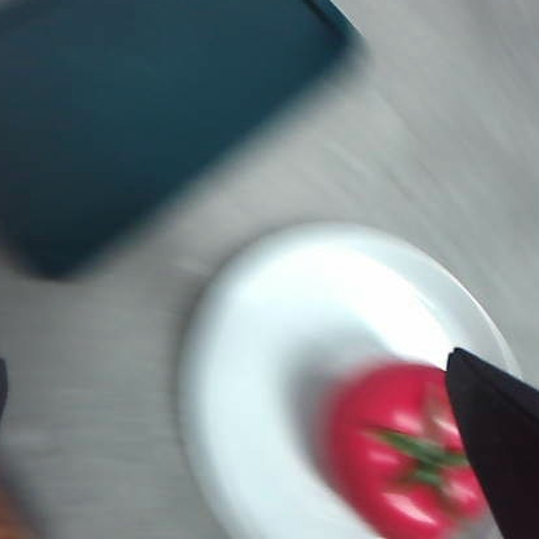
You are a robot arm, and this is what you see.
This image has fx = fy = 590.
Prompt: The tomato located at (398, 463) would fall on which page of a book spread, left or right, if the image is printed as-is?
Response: right

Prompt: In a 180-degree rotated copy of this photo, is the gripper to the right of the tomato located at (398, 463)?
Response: yes

